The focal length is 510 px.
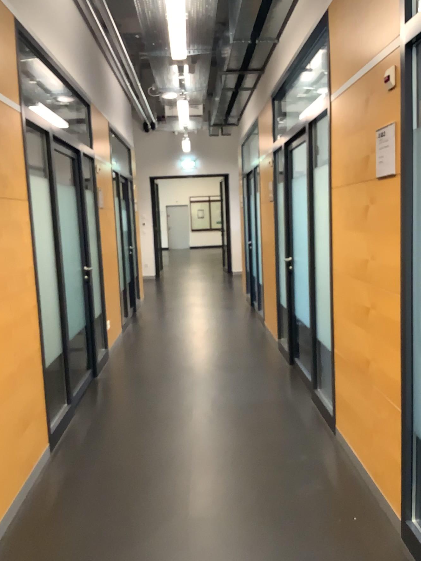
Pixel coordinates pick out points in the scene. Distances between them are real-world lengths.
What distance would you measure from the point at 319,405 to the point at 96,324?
233cm

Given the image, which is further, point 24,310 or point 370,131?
point 24,310

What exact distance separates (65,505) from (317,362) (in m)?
2.30

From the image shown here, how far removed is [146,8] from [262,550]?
4217 mm

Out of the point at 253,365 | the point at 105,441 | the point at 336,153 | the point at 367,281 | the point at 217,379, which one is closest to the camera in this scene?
the point at 367,281

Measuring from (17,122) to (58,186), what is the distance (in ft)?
4.24

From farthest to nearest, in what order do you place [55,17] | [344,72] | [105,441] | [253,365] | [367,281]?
[253,365] > [55,17] > [105,441] > [344,72] > [367,281]

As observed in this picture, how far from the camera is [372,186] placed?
2345 mm

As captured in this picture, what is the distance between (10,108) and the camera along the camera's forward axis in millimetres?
2625

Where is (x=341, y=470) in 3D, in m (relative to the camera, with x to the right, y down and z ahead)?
(0.72, 1.04, 2.81)

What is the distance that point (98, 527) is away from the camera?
2.42m

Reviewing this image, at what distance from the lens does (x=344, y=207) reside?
2.84 meters

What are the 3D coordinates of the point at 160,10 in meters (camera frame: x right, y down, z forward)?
(-0.44, -2.38, 4.51)

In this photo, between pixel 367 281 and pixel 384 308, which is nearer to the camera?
pixel 384 308

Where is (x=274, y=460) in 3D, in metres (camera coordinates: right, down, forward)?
(0.37, 1.05, 2.98)

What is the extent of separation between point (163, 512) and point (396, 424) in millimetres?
1191

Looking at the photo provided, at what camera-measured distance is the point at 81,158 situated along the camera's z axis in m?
4.61

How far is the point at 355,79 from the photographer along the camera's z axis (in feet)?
8.20

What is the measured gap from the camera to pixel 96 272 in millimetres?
5014

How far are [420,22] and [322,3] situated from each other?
64.0 inches

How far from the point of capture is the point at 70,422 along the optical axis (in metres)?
3.66

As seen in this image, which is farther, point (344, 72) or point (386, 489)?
point (344, 72)

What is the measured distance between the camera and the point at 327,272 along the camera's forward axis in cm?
331
